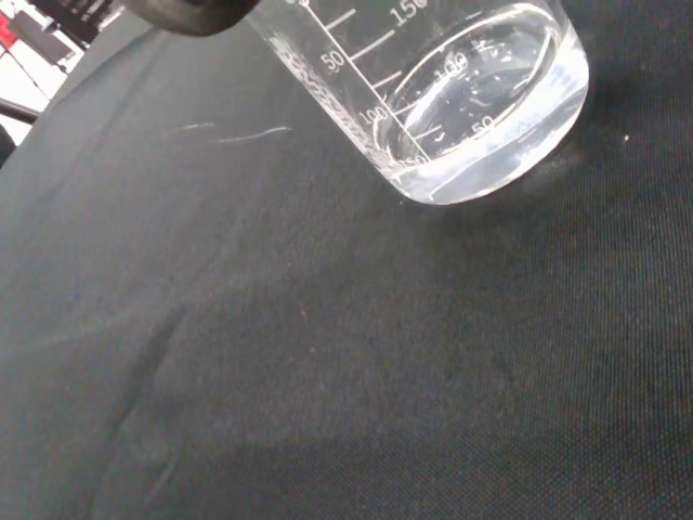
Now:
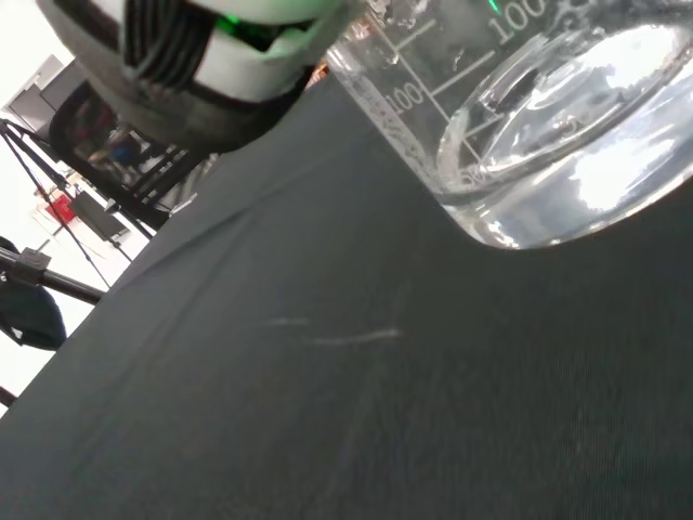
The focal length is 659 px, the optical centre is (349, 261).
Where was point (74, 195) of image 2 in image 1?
[12, 15]
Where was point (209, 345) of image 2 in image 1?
[132, 152]
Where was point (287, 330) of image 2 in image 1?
[199, 133]
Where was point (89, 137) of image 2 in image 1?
out of view
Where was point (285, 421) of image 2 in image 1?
[191, 211]
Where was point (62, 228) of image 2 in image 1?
[5, 52]
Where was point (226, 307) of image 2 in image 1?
[148, 116]
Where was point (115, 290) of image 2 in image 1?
[51, 108]
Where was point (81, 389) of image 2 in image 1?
[23, 201]
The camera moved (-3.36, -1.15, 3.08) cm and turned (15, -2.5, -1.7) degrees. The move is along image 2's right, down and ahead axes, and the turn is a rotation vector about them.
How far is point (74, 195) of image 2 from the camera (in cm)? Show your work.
In image 1: (12, 15)
Lens distortion: small
Corrected for the turn = (12, 15) rotated by (-15, 2.5, 1.7) degrees = (71, 192)
Shift in x = 71 - 74 = -3 px, too small to triangulate
Depth ≈ 408.3 cm
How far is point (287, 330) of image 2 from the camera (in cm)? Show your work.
In image 1: (199, 133)
Lens distortion: small
Corrected for the turn = (199, 133) rotated by (-15, 2.5, 1.7) degrees = (233, 304)
Shift in x = 233 - 287 = -54 px
Pixels from centre = 233 - 349 = -116 px
Depth = (focal length × move right - pixels from centre × move ahead) / shift = (659 × (-3.36) - (-116) × 3.08) / (-54) = (-2214.24 - (-357.28)) / (-54) = -1856.96 / (-54) = 34.4 cm
